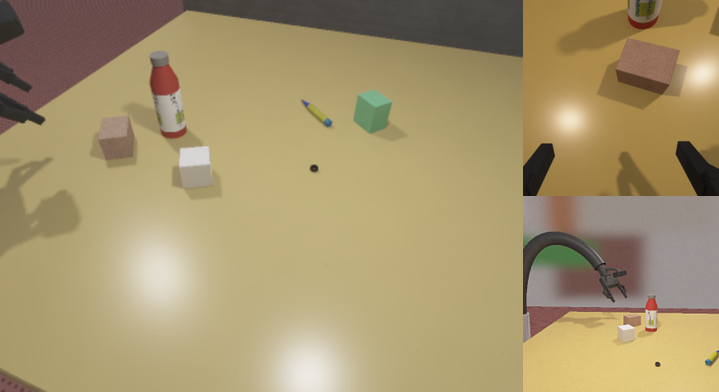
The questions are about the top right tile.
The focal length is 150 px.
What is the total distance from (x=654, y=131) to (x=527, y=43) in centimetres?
25.7

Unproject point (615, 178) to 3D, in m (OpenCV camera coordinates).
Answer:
(-0.007, 0.105, 0.199)

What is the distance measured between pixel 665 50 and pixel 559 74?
162 millimetres

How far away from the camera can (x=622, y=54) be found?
0.630ft

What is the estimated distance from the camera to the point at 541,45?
0.255 metres

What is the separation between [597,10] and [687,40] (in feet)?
0.521

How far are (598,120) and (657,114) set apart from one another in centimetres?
8.3

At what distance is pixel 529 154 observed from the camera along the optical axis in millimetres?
212

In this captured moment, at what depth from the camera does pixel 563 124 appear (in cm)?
22.0

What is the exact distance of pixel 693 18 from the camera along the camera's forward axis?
0.249 meters

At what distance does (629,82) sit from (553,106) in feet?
0.398

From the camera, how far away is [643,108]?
21.9 centimetres

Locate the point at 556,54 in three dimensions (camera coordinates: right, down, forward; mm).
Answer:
(-107, -72, 249)

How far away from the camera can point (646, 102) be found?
22.1cm

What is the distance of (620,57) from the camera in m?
0.191

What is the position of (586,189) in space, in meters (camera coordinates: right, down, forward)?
(-0.045, 0.120, 0.198)

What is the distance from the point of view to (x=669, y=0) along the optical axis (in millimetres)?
260
